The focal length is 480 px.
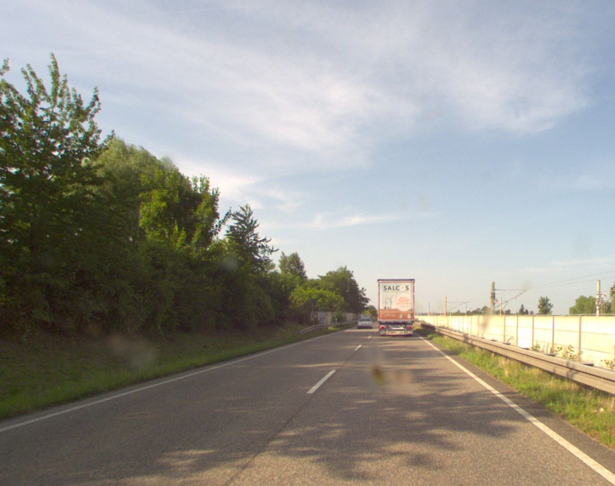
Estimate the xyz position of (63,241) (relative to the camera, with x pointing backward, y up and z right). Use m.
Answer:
(-16.91, -0.08, -7.50)

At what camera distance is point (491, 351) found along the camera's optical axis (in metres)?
15.1

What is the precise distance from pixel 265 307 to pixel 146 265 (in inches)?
653

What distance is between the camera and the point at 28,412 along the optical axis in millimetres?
8186

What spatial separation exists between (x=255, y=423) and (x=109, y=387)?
4860mm

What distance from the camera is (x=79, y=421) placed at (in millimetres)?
7544

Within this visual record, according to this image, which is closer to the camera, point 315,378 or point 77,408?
point 77,408

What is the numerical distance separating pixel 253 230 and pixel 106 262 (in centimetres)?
2330

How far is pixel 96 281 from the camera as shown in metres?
18.9

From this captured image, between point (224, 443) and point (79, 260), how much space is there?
15.5 m

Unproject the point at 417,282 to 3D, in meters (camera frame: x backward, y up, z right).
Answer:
(-31.48, -2.62, 7.61)

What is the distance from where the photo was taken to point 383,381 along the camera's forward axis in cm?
1069

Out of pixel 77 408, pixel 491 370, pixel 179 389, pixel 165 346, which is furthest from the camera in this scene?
pixel 165 346

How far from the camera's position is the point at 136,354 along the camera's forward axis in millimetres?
17519

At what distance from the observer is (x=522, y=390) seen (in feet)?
27.5

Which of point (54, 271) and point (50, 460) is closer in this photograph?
point (50, 460)

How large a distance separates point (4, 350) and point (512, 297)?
5088 centimetres

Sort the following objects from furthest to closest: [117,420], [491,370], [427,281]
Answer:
[427,281] > [491,370] > [117,420]

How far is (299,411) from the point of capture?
753 cm

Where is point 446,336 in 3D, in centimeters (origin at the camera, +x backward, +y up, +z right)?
(-2693, -544, 833)

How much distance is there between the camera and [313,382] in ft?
35.5

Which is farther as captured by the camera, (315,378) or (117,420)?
(315,378)

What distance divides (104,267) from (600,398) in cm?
1513
